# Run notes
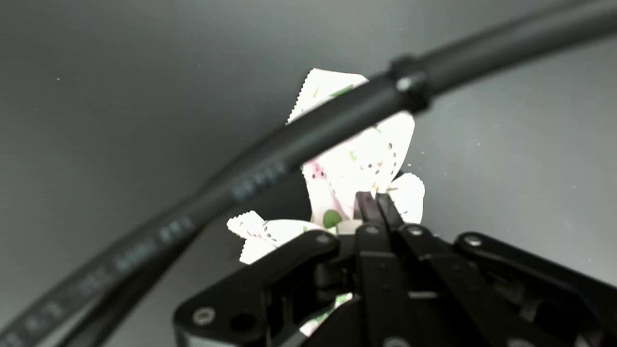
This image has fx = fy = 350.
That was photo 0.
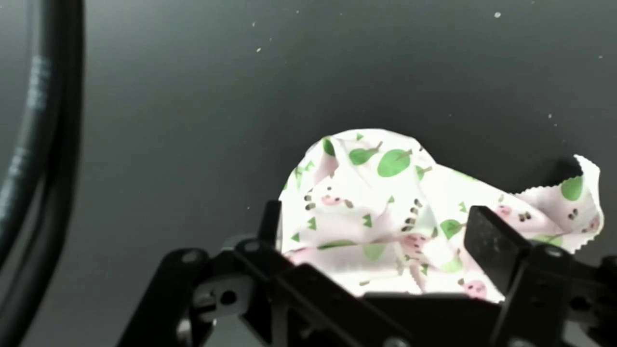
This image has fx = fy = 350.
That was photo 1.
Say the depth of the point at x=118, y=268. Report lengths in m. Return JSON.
{"estimate_m": 0.256}

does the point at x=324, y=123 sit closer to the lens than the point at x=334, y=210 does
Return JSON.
{"estimate": false}

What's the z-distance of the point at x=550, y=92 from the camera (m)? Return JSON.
{"estimate_m": 0.183}

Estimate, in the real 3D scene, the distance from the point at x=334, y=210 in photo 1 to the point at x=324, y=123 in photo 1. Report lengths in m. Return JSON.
{"estimate_m": 0.054}

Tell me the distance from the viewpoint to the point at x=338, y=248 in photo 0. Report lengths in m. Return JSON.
{"estimate_m": 0.120}

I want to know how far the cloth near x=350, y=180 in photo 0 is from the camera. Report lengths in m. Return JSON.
{"estimate_m": 0.179}

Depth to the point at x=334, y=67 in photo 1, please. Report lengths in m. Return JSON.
{"estimate_m": 0.192}

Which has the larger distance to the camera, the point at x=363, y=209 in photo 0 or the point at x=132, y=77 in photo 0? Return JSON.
{"estimate": "point at x=132, y=77 in photo 0"}

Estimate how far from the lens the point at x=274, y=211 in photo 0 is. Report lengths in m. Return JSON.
{"estimate_m": 0.263}

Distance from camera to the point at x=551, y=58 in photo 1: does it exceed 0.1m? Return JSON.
{"estimate": true}

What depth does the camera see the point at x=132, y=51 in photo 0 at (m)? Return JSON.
{"estimate_m": 0.231}

